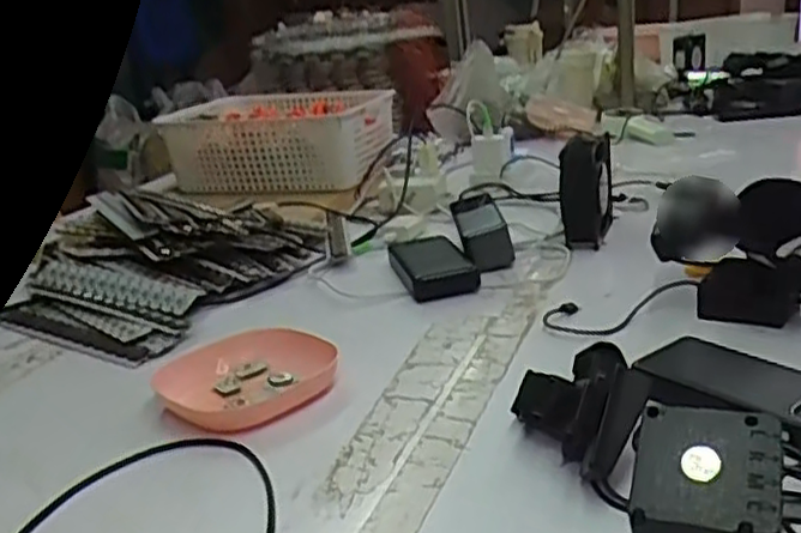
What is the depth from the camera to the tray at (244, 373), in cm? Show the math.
Edges: (165, 409), (333, 343)
True size parallel to the image plane ≈ 15.4 cm
Size in pixels = sqrt((333 - 165)^2 + (409 - 343)^2) = 180 px
Focal length ≈ 820 px
Depth = focal length * true size / size in pixels = 820 * 15.4 / 180 = 70.2 cm
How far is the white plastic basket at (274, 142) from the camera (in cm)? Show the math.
Edges: (165, 147), (393, 136)
True size parallel to the image plane ≈ 43.0 cm
Size in pixels = sqrt((393 - 165)^2 + (147 - 136)^2) = 228 px
Depth = focal length * true size / size in pixels = 820 * 43.0 / 228 = 154.6 cm
